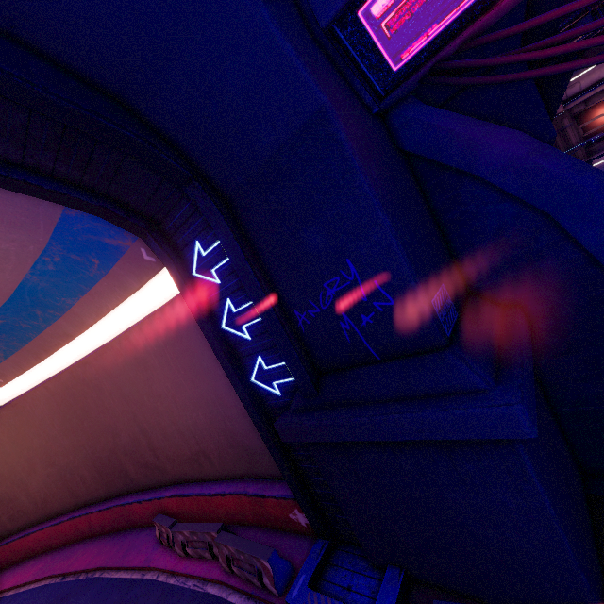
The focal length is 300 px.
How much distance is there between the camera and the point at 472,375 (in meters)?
4.04

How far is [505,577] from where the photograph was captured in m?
4.75

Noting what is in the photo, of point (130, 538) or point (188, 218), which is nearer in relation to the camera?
point (188, 218)

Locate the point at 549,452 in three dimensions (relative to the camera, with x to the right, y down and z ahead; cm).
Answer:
(399, 242, 486)

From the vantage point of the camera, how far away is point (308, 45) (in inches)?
164

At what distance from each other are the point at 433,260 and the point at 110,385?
42.0 feet

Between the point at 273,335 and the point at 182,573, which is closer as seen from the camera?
the point at 273,335

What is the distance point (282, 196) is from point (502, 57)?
368cm

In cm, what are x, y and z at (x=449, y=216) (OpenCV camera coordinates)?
(292, -169, 597)

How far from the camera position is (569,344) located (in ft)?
18.5

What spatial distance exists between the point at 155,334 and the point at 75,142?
620 cm

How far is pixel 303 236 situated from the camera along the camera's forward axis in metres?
5.07

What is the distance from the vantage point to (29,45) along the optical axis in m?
4.01

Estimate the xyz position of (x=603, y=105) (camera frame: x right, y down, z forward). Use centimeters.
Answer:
(1680, -1096, 1683)

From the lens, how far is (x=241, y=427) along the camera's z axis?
929 cm

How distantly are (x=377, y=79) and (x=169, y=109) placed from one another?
3.39 m

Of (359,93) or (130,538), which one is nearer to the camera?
(359,93)

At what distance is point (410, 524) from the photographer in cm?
551

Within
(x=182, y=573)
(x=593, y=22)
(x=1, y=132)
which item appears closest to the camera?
(x=593, y=22)

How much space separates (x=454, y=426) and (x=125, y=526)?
1614cm

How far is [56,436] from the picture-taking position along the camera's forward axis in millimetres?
14414

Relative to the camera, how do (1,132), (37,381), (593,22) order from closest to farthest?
(593,22) < (1,132) < (37,381)

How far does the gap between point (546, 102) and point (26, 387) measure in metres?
22.0
